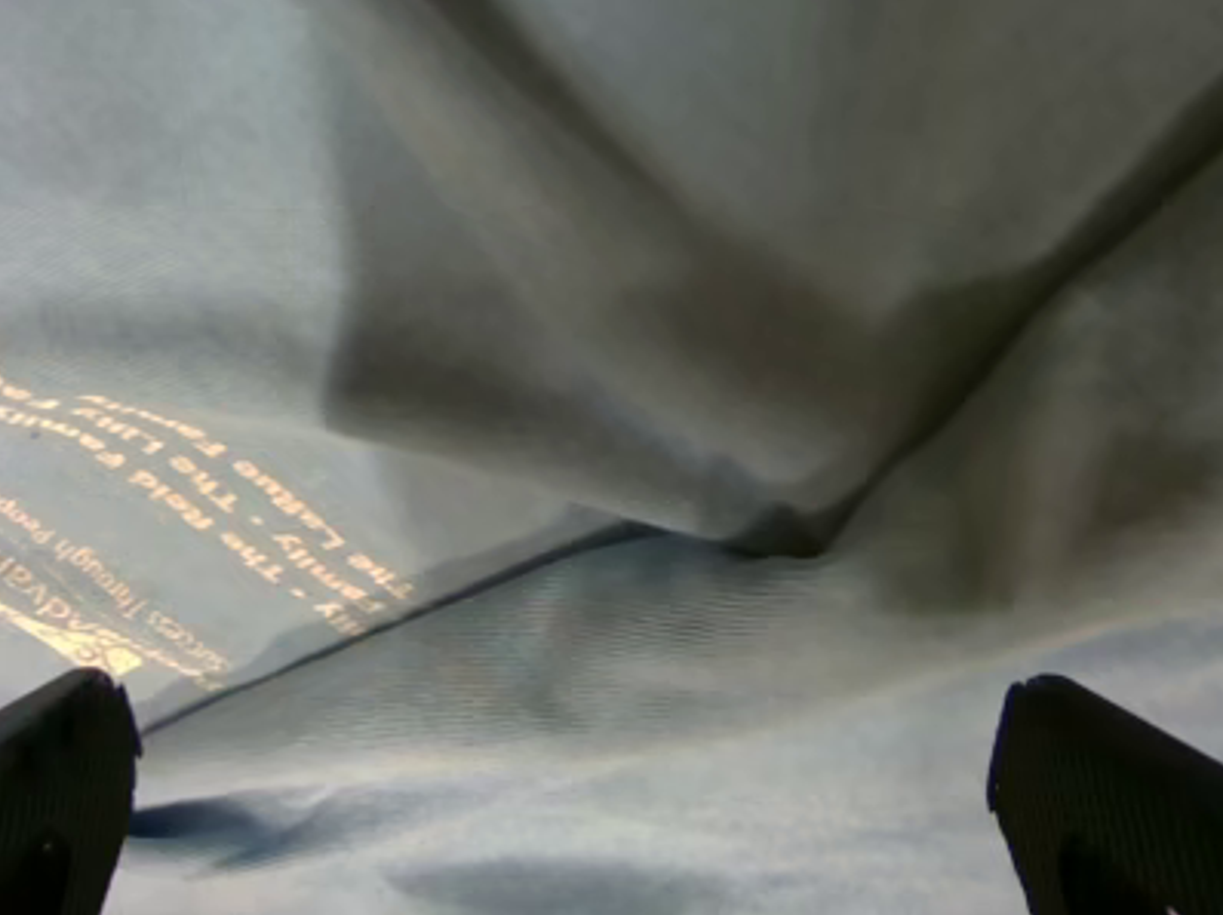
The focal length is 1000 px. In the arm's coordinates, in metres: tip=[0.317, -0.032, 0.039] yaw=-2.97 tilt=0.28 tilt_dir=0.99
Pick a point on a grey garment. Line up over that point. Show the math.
Grey garment: at (883, 191)
Spot straight below the gripper: (629, 430)
Offset right in the image ≈ 0.026 m
Offset up in the image ≈ 0.036 m
Image right, in the arm's axes = (cos(yaw), sin(yaw)) = (cos(-2.97), sin(-2.97)) = (-0.985, -0.171)
Image up, in the arm's axes = (-sin(yaw), cos(yaw)) = (0.171, -0.985)
Move = offset right × image right + offset up × image up = 0.026 × (-0.985, -0.171) + 0.036 × (0.171, -0.985) = (-0.019, -0.040) m
Goal = tip + move = (0.317, -0.032) + (-0.019, -0.040) = (0.298, -0.072) m
Length of the move = √((-0.019)² + (-0.040)²) = 0.044 m
Lined up to begin with (within 0.02 m)? 0.044 ≥ 0.02, so no
